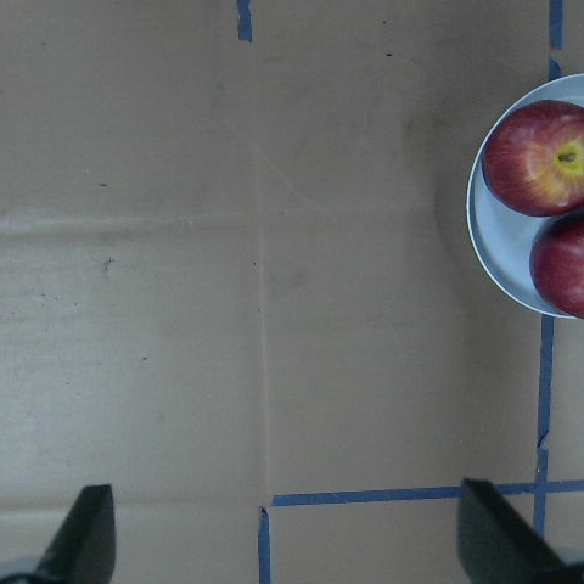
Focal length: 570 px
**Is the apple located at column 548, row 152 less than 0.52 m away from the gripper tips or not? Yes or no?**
Yes

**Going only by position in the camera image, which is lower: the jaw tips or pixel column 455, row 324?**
The jaw tips

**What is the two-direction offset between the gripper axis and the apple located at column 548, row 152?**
Right 0.186 m / up 0.128 m

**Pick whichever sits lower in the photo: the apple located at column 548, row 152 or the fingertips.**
The fingertips

